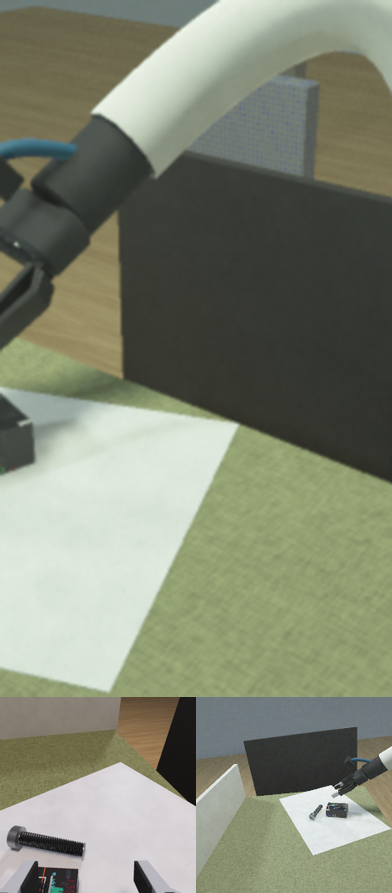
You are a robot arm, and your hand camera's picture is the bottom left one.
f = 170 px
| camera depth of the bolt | 0.23 m |
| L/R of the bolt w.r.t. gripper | Left |
